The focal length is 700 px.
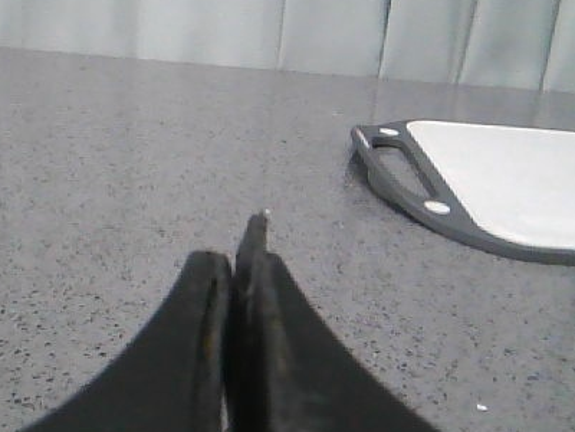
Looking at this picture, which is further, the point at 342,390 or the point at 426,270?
the point at 426,270

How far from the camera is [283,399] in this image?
0.258 feet

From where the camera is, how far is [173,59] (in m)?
0.77

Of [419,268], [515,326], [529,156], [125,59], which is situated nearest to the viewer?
[515,326]

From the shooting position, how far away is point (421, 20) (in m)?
0.77

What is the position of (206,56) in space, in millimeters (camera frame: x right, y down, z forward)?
(-90, -177, 769)

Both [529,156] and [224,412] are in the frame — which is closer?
[224,412]

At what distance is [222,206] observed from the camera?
424 mm

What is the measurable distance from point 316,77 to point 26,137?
36.8cm

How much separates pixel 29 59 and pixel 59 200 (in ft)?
1.20

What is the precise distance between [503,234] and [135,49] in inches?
19.21

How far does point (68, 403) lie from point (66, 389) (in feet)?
0.66

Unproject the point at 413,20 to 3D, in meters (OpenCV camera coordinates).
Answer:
(0.139, -0.215, 0.772)

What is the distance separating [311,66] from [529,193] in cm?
36.4

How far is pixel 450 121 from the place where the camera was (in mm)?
655

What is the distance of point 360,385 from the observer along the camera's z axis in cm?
8.2

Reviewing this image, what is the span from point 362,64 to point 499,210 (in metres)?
0.38

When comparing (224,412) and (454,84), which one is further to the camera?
(454,84)

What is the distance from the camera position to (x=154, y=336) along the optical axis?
92 millimetres

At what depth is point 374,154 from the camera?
1.583 ft

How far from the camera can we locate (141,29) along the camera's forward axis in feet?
2.45

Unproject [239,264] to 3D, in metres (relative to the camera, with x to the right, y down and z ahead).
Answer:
(-0.008, 0.008, 0.124)

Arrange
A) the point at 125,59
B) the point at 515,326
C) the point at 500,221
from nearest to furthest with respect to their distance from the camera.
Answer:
1. the point at 515,326
2. the point at 500,221
3. the point at 125,59
